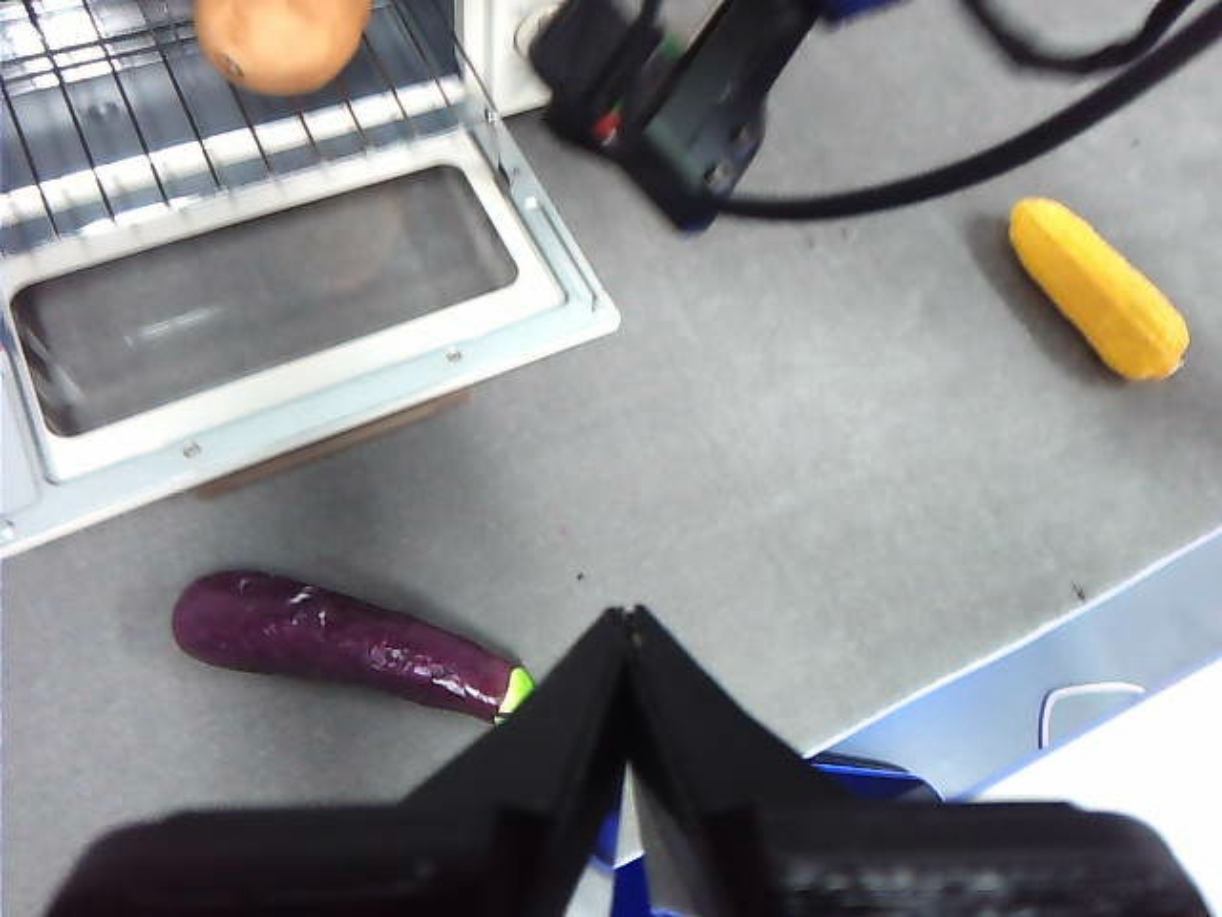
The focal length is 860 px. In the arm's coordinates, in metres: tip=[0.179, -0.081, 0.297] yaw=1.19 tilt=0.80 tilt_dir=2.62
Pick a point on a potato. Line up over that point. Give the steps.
Potato: pixel (283, 39)
Spot straight below the gripper: (540, 800)
Offset right in the picture ≈ -0.130 m
Offset up in the picture ≈ 0.310 m
Picture right, in the arm's axes = (cos(yaw), sin(yaw)) = (cos(1.19), sin(1.19)) = (0.372, 0.928)
Picture up, in the arm's axes = (-sin(yaw), cos(yaw)) = (-0.928, 0.372)
Move = offset right × picture right + offset up × picture up = -0.130 × (0.372, 0.928) + 0.310 × (-0.928, 0.372) = (-0.336, -0.005) m
Goal = tip + move = (0.179, -0.081) + (-0.336, -0.005) = (-0.157, -0.086) m
Length of the move = √((-0.336)² + (-0.005)²) = 0.336 m
Lined up to begin with (within 0.02 m)? 0.336 ≥ 0.02, so no
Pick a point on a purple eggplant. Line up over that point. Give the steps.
Purple eggplant: pixel (346, 640)
Spot straight below the gripper: (540, 800)
Offset right in the picture ≈ -0.086 m
Offset up in the picture ≈ 0.062 m
Picture right, in the arm's axes = (cos(yaw), sin(yaw)) = (cos(1.19), sin(1.19)) = (0.372, 0.928)
Picture up, in the arm's axes = (-sin(yaw), cos(yaw)) = (-0.928, 0.372)
Move = offset right × picture right + offset up × picture up = -0.086 × (0.372, 0.928) + 0.062 × (-0.928, 0.372) = (-0.090, -0.057) m
Goal = tip + move = (0.179, -0.081) + (-0.090, -0.057) = (0.089, -0.138) m
Length of the move = √((-0.090)² + (-0.057)²) = 0.107 m
Lined up to begin with (within 0.02 m)? 0.107 ≥ 0.02, so no
